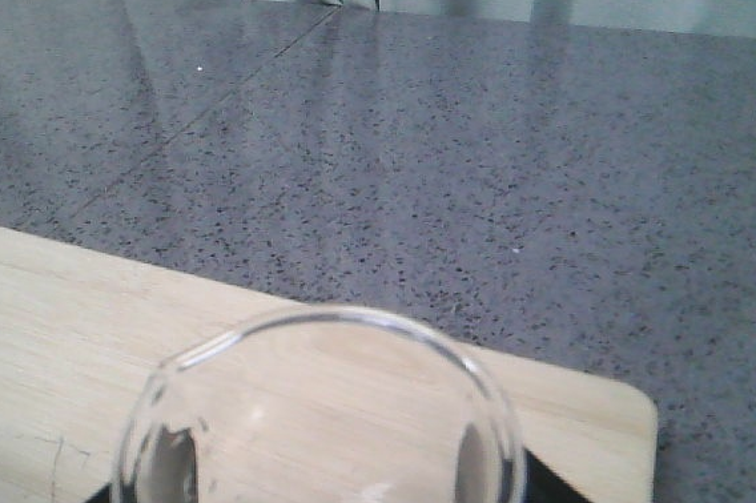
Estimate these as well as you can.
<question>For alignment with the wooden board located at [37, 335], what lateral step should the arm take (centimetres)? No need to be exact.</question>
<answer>8 left</answer>
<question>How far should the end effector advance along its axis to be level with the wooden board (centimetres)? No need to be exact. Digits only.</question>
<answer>7</answer>
